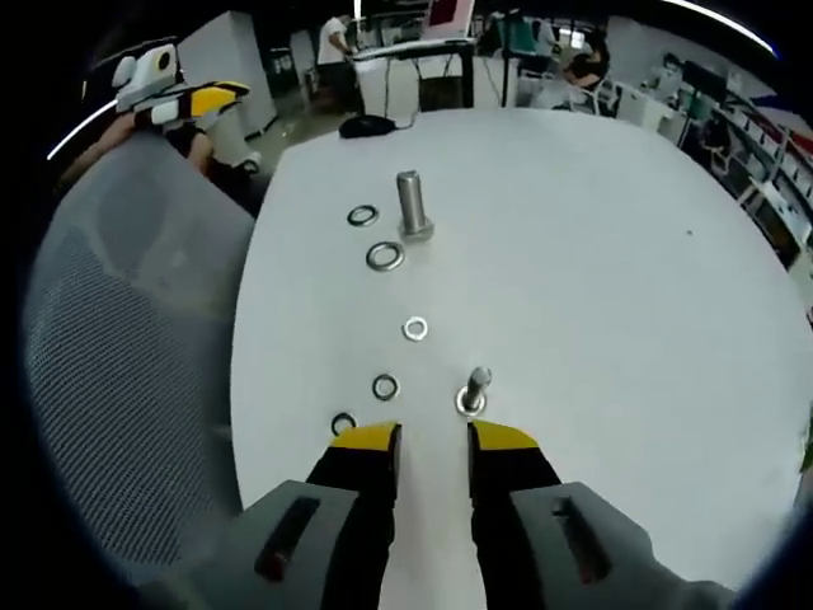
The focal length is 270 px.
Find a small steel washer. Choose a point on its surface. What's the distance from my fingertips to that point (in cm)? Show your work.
Where the fingertips would meet: at (446, 414), depth ≈ 12.8 cm
Small steel washer: at (388, 247), depth ≈ 24.9 cm
Forward = object depth - fingertip depth = 24.9 - 12.8 = 12.1 cm
Right of the fingertips ≈ -4.5 cm
Down from the fingertips ≈ -10.9 cm
Straight-line distance = √(forward² + right² + down²) = √(12.1² + (-4.5)² + (-10.9)²) = 16.9 cm
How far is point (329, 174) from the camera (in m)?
0.351
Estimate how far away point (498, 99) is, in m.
1.501
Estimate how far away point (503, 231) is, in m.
0.250
